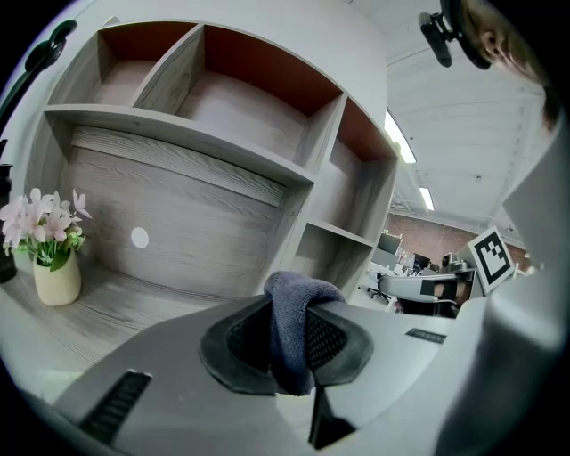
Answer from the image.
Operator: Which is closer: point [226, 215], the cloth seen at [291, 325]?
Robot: the cloth seen at [291, 325]
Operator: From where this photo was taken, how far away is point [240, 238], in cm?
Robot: 30.5 cm
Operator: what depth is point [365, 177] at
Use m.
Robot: 0.394 m
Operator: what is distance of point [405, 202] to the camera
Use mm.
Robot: 3067 mm
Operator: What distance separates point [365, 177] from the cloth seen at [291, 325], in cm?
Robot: 47.7 cm
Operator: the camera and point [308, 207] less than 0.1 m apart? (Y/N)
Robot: N
